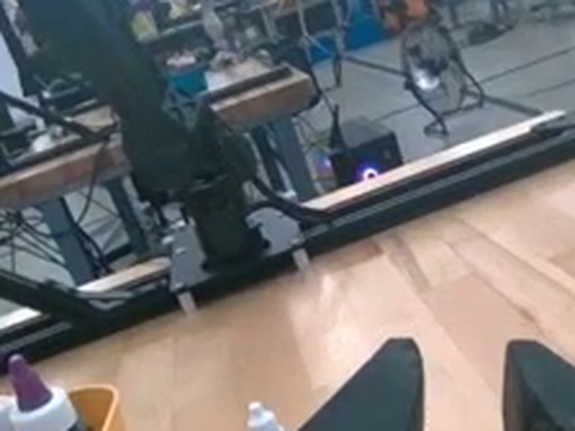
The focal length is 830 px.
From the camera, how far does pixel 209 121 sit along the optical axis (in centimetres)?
73.5

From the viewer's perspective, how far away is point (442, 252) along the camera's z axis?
0.672m

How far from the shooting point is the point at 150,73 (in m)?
0.678

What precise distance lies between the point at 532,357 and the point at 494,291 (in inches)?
19.33

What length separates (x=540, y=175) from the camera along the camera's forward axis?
76.4 centimetres

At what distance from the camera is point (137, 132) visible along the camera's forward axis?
0.698 metres

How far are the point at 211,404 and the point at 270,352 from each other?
6.3 cm

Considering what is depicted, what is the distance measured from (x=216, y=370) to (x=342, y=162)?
2526mm

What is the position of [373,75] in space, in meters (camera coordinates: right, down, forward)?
(0.460, -0.727, 4.358)

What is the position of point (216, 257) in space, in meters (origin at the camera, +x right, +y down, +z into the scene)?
(-0.062, 0.040, 0.782)

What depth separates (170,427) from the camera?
55.7 centimetres

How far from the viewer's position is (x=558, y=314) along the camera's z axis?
504 mm

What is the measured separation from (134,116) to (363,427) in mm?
634

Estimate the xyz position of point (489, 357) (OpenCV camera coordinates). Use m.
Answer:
(0.121, 0.085, 0.485)

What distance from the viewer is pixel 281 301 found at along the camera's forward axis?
695 mm

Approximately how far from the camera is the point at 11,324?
0.821 m

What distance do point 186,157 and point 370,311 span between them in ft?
0.696
